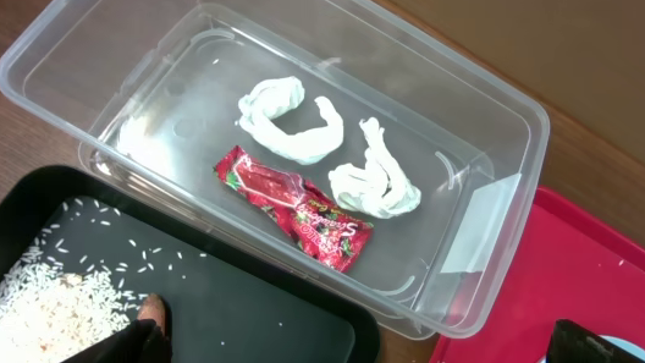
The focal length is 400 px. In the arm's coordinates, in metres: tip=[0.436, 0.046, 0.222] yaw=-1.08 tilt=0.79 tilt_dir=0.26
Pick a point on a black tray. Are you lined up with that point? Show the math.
Black tray: at (277, 341)
Spot straight below the gripper: (290, 331)
Gap right in the image: about -0.009 m
Gap up in the image: about -0.009 m
Image right, in the arm's axes = (cos(yaw), sin(yaw)) = (cos(-1.08), sin(-1.08)) = (0.471, -0.882)
Image up, in the arm's axes = (-sin(yaw), cos(yaw)) = (0.882, 0.471)
Move = gap right * image right + gap up * image up = -0.009 * (0.471, -0.882) + (-0.009) * (0.882, 0.471) = (-0.012, 0.004) m
Target = tip + move = (0.436, 0.046) + (-0.012, 0.004) = (0.424, 0.050) m
Length of the move = sqrt((-0.012)^2 + 0.004^2) = 0.013 m
Lined up (within 0.02 m)? 0.013 < 0.02, so yes
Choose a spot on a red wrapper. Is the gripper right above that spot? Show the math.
Red wrapper: at (326, 231)
Spot straight below the gripper: (290, 331)
Gap right in the image: about 0.024 m
Gap up in the image: about 0.077 m
Image right, in the arm's axes = (cos(yaw), sin(yaw)) = (cos(-1.08), sin(-1.08)) = (0.471, -0.882)
Image up, in the arm's axes = (-sin(yaw), cos(yaw)) = (0.882, 0.471)
Move = gap right * image right + gap up * image up = 0.024 * (0.471, -0.882) + 0.077 * (0.882, 0.471) = (0.079, 0.015) m
Target = tip + move = (0.436, 0.046) + (0.079, 0.015) = (0.515, 0.061) m
Length of the move = sqrt(0.079^2 + 0.015^2) = 0.080 m
Lined up (within 0.02 m)? 0.080 >= 0.02, so no
